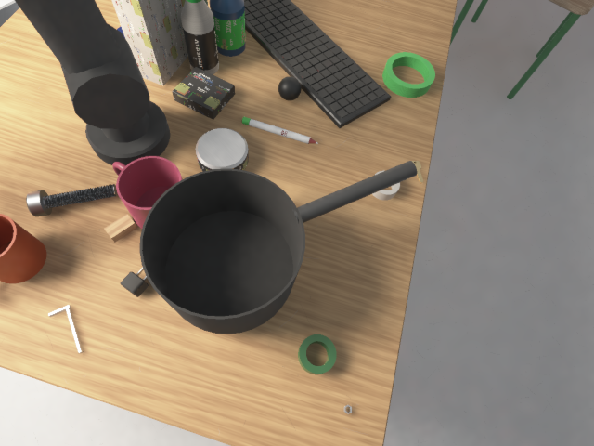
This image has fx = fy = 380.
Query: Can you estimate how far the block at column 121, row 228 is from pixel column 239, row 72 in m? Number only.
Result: 0.383
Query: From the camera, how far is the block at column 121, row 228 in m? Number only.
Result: 0.563
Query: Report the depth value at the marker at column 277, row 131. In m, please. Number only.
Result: 0.675
